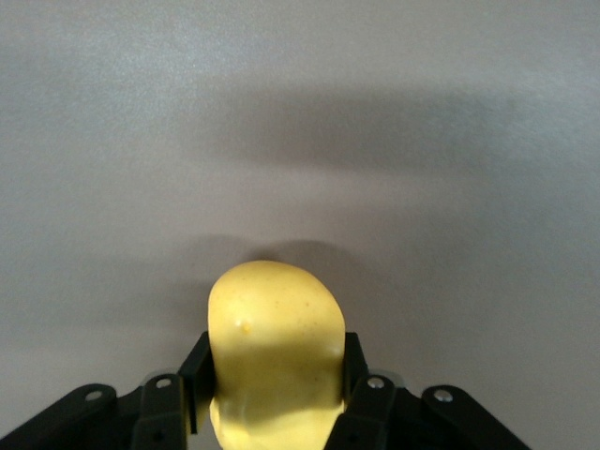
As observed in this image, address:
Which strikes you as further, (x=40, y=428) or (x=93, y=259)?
(x=93, y=259)

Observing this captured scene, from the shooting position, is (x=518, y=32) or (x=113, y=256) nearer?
(x=518, y=32)

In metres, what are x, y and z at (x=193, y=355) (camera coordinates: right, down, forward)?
(-0.041, 0.048, 0.136)

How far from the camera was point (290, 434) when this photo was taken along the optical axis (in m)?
0.135

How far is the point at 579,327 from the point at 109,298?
0.768 feet

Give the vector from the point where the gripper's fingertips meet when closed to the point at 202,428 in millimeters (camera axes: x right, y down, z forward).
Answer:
(-44, 46, 31)

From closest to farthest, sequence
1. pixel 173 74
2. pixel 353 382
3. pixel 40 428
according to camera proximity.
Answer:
pixel 40 428
pixel 353 382
pixel 173 74

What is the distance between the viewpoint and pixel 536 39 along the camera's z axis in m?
0.140

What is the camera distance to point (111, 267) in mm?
169

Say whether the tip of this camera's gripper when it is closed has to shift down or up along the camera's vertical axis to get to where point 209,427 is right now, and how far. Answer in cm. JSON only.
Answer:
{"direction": "down", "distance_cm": 4.5}

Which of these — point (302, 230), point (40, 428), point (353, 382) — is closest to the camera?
point (40, 428)

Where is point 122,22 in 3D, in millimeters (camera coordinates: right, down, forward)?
(-69, -78, 137)

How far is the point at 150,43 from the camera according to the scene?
0.139 meters

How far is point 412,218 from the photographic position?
0.163 m

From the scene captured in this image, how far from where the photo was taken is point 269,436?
5.27 inches

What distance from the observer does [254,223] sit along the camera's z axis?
163 mm

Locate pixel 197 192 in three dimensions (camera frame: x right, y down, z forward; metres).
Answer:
(-0.046, -0.016, 0.158)

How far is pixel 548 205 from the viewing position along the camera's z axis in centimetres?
16.2

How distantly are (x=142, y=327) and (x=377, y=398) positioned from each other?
12.5cm

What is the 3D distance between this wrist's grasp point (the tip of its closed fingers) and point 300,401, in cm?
3.1

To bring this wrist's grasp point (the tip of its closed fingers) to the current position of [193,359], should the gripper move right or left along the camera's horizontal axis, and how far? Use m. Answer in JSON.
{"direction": "left", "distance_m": 0.030}

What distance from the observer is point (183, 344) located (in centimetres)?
18.3

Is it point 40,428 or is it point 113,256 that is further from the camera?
point 113,256

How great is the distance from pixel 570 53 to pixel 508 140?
0.038m

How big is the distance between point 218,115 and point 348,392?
0.118m

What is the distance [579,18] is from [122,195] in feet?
0.647

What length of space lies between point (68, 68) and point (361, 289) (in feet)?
0.507
